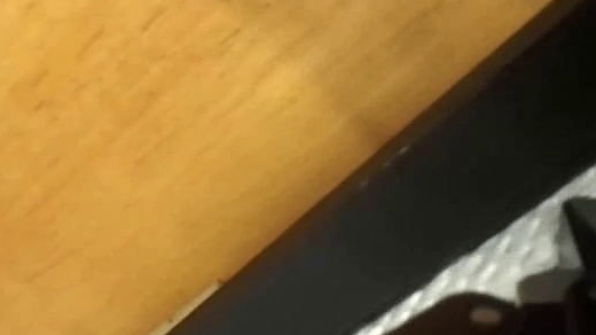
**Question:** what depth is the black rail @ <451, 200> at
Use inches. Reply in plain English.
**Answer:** Roughly 6.8 in from the viewpoint.

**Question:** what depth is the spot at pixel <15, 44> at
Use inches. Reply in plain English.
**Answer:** Roughly 9.8 in from the viewpoint.

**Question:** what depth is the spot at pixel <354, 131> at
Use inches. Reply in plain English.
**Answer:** Roughly 9.2 in from the viewpoint.

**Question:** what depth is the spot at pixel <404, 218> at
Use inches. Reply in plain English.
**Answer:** Roughly 7.0 in from the viewpoint.

